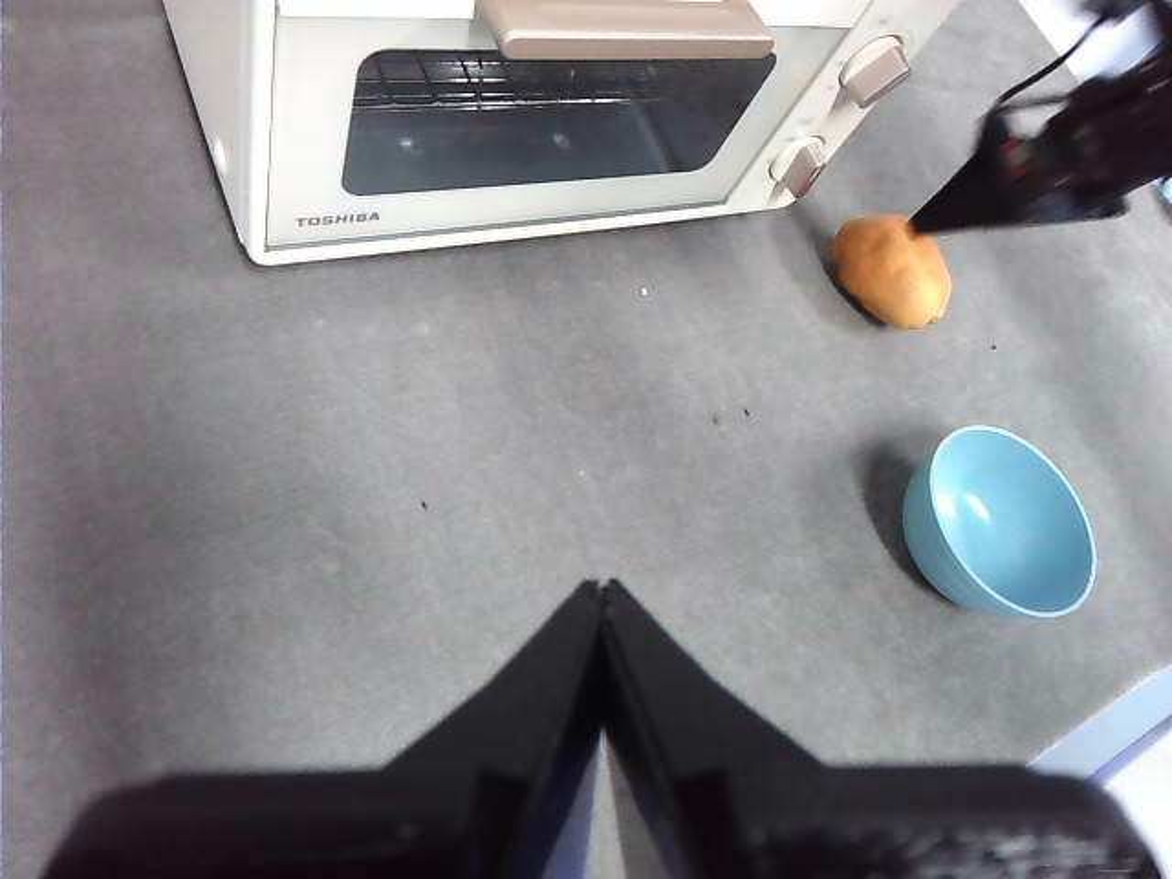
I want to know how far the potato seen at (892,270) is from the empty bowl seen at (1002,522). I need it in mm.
182 millimeters

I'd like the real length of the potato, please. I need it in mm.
92 millimeters

